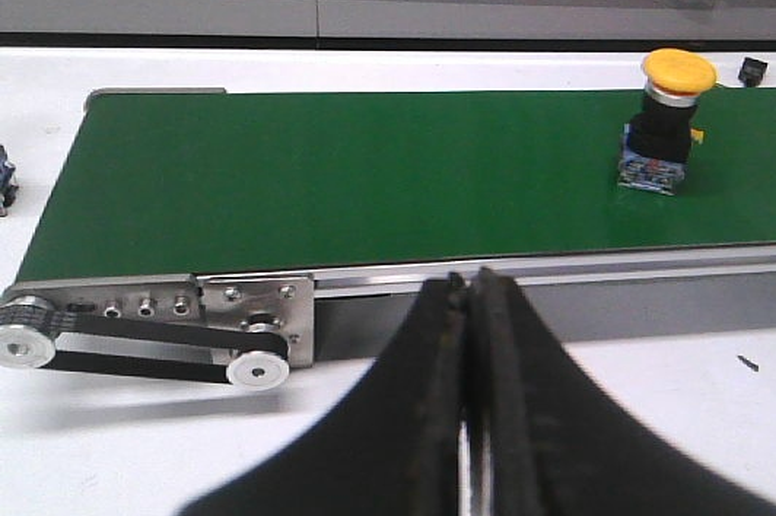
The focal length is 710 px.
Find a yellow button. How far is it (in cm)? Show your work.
Pixel: (676, 69)
Edges: (644, 60), (714, 83)
Span in pixels = sqrt((714 - 644)^2 + (83 - 60)^2) = 74 px
Actual span: about 3.8 cm
Distance = focal length * actual span / span in pixels = 710 * 3.8 / 74 = 36.5 cm
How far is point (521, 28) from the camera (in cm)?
65.8
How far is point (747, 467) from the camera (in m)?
0.36
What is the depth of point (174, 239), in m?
0.34
